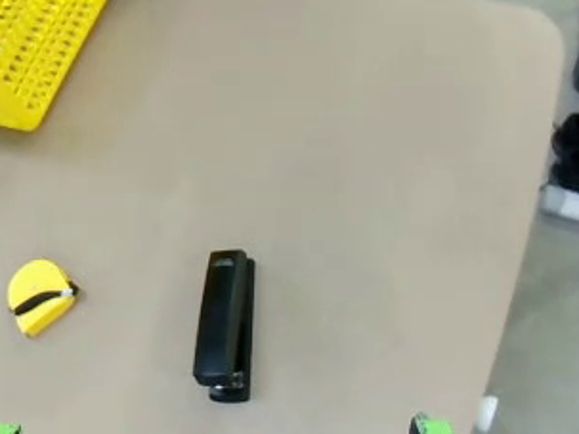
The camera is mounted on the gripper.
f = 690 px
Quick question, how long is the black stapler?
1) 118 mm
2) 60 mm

1

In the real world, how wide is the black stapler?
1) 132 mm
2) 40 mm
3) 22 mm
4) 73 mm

2

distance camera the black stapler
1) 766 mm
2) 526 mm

2

